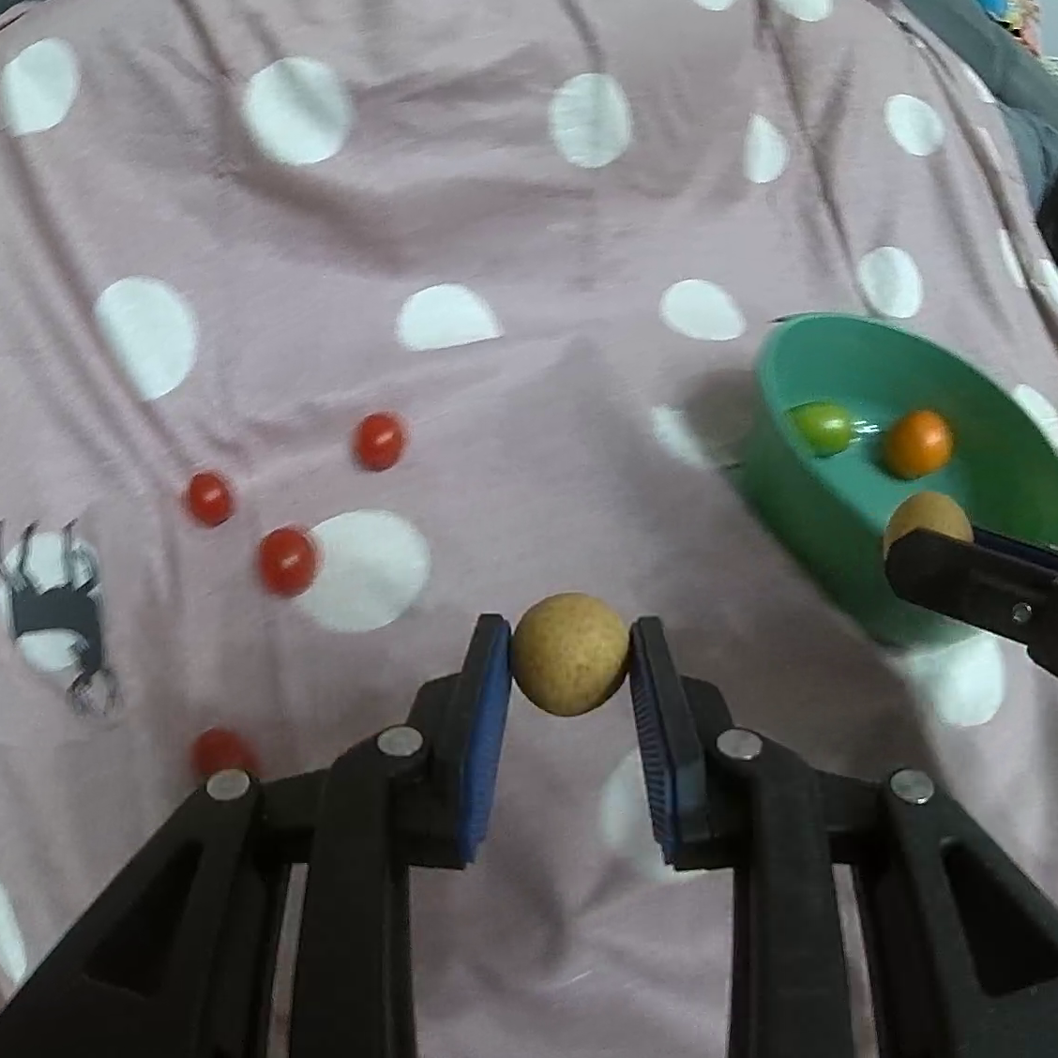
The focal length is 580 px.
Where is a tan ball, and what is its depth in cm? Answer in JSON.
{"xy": [566, 640], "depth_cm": 10.6}
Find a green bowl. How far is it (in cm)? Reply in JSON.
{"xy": [827, 508], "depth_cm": 21.1}
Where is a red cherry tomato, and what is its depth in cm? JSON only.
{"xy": [285, 555], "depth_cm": 23.3}
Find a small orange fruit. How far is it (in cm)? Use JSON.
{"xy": [921, 441], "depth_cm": 30.6}
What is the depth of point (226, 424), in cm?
27.0
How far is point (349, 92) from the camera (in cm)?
25.8
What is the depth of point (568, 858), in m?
0.162
